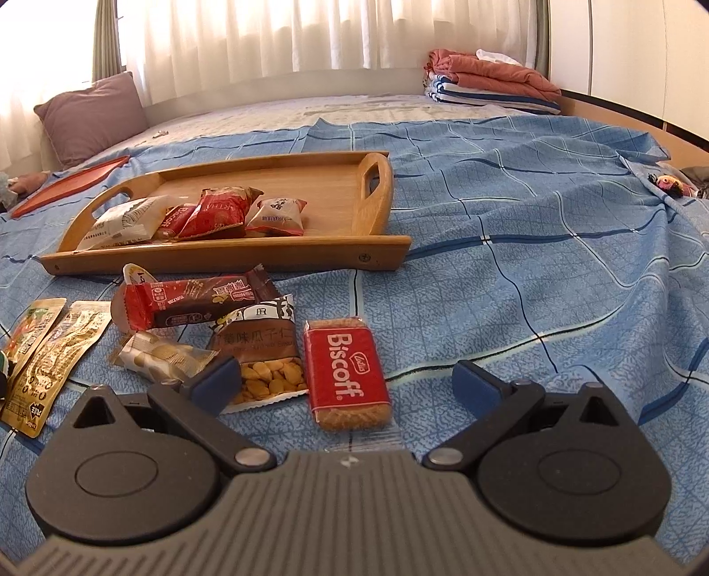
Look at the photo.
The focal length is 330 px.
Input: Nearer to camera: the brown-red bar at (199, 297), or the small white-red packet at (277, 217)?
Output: brown-red bar
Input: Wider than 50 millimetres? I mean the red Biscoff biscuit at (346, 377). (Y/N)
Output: N
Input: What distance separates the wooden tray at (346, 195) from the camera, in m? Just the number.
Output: 0.339
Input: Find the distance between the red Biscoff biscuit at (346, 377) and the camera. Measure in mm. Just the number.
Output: 145
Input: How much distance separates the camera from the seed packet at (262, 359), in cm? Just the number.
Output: 15.8
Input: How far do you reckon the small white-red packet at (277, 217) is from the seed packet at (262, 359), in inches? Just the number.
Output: 5.2
